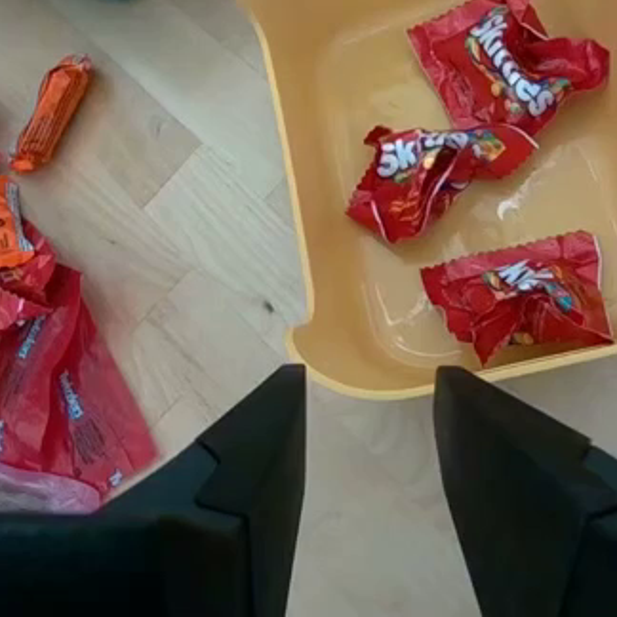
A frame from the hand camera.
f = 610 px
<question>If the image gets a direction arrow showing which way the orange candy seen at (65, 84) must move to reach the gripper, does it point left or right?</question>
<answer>right</answer>
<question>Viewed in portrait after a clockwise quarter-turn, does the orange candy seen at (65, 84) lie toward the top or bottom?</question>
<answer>top</answer>
